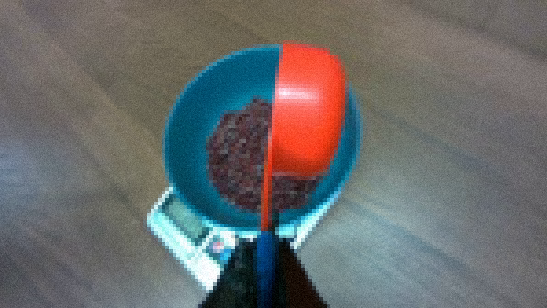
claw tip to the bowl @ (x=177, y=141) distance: 19.0 centimeters.
